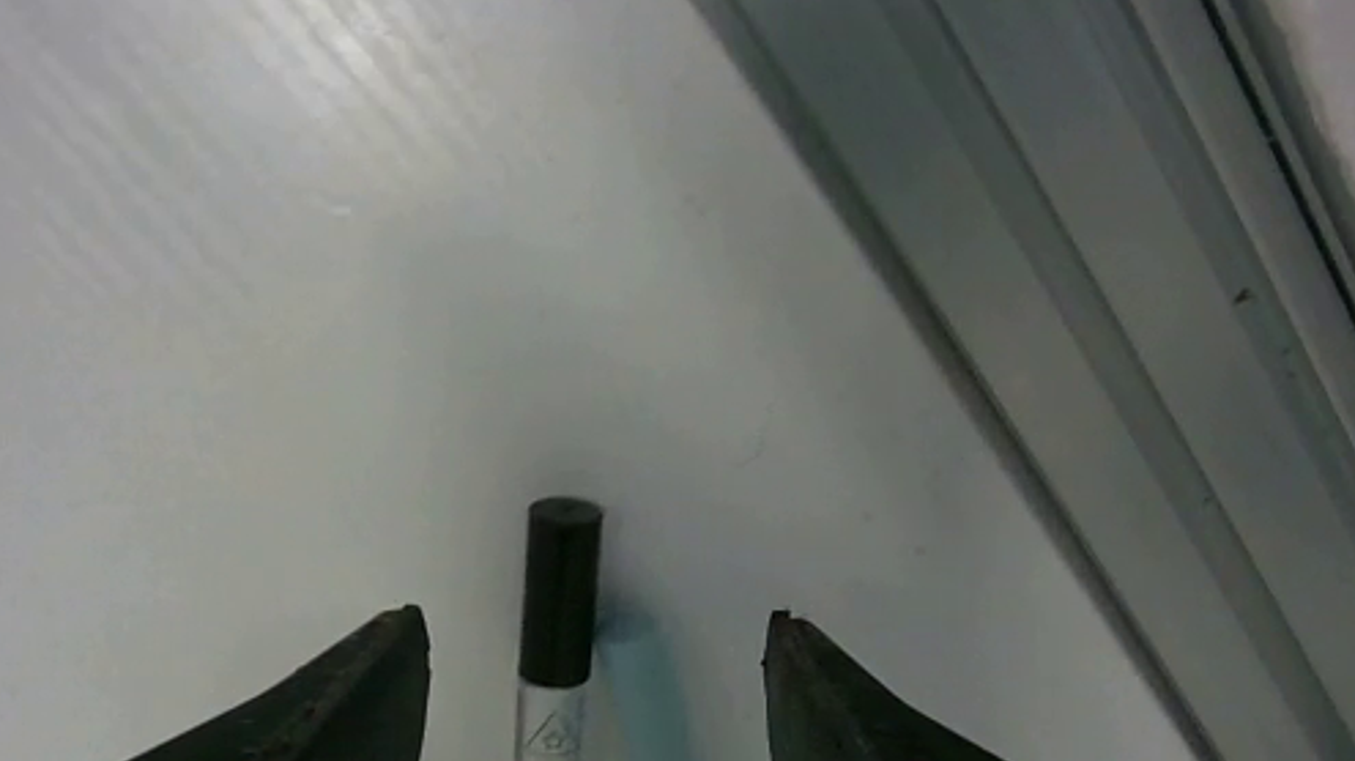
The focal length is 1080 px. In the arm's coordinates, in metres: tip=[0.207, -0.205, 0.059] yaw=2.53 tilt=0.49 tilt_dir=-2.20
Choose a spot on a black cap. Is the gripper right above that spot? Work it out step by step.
Black cap: pixel (559, 622)
Spot straight below the gripper: (605, 486)
Error right in the image ≈ -0.009 m
Error up in the image ≈ -0.022 m
Image right, in the arm's axes = (cos(yaw), sin(yaw)) = (cos(2.53), sin(2.53)) = (-0.819, 0.574)
Image up, in the arm's axes = (-sin(yaw), cos(yaw)) = (-0.574, -0.819)
Move = error right × image right + error up × image up = -0.009 × (-0.819, 0.574) + (-0.022) × (-0.574, -0.819) = (0.020, 0.013) m
Target = tip + move = (0.207, -0.205) + (0.020, 0.013) = (0.227, -0.192) m
Distance to move = √(0.020² + 0.013²) = 0.024 m
Lined up (within 0.02 m)? 0.024 ≥ 0.02, so no
